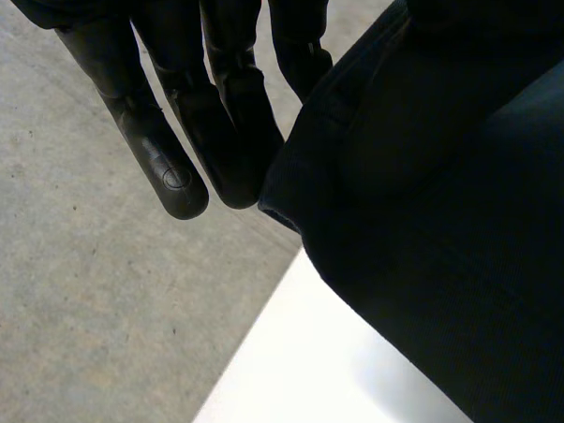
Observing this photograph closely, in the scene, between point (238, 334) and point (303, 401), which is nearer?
point (303, 401)

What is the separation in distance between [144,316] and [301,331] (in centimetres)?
24.7

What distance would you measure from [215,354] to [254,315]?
0.269ft

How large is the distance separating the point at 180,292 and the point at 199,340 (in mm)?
79

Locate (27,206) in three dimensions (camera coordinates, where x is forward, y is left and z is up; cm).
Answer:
(49.9, 34.7, 0.7)

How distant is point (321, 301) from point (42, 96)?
0.474 m

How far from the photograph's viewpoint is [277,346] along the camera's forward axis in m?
0.467

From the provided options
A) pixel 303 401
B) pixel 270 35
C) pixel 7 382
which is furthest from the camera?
pixel 270 35

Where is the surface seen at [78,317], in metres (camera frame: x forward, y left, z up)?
(0.511, 0.285, -0.149)

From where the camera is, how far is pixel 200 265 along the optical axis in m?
0.569

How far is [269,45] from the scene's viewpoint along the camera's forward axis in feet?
2.054

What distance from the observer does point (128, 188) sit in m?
0.542

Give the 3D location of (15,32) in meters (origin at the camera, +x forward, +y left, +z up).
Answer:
(0.506, 0.368, 0.248)

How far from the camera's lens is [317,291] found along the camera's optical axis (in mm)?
471

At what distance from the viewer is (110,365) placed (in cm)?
52.1

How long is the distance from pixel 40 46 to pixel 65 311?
0.373 metres

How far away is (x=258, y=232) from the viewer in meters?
0.602

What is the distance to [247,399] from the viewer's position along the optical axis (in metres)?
0.451

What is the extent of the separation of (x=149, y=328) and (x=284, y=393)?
0.251 meters

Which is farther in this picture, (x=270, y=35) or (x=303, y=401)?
(x=270, y=35)

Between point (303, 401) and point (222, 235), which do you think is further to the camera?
point (222, 235)

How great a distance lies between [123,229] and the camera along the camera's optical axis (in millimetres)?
536

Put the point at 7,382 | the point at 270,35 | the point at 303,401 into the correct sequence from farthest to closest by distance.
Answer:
the point at 270,35, the point at 7,382, the point at 303,401
